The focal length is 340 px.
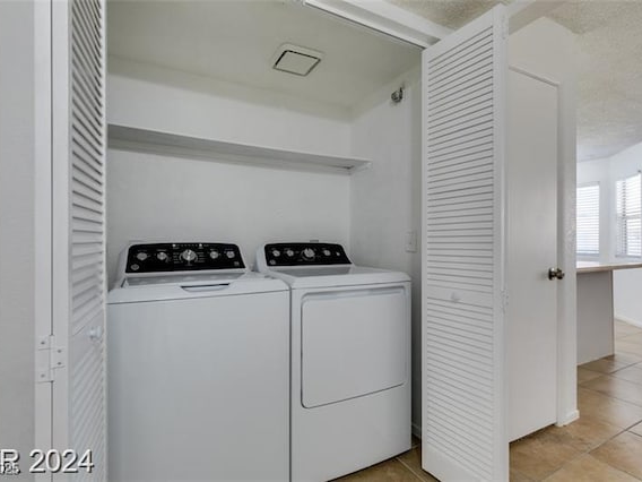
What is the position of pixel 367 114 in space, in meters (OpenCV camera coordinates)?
(0.36, -0.96, 2.62)

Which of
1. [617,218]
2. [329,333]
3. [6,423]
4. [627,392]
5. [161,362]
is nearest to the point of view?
[6,423]

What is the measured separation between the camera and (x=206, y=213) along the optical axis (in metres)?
2.27

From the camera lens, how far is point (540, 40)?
2.07m

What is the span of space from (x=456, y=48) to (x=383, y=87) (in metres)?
0.87

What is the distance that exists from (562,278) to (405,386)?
1.21m

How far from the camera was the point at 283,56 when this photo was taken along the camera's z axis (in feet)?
6.70

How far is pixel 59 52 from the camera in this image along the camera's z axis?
724 millimetres

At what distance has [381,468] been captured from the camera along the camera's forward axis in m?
1.82

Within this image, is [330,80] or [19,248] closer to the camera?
[19,248]

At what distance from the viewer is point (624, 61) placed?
2.53 meters

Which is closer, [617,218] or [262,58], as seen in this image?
[262,58]

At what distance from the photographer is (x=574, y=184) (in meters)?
2.21

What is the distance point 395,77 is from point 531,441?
2430 mm

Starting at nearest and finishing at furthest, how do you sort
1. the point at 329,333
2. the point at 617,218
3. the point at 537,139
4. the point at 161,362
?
the point at 161,362
the point at 329,333
the point at 537,139
the point at 617,218

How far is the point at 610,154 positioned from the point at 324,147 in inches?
204

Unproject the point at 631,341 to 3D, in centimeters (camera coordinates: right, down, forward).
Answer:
(363, 117, 404)

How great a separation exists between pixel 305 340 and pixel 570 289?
1.74m

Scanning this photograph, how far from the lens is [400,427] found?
6.26 ft

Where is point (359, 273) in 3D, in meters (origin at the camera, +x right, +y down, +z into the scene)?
(0.21, 0.18, 1.89)

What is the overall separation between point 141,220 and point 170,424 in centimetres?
123

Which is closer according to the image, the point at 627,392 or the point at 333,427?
the point at 333,427

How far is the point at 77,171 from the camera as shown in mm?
853
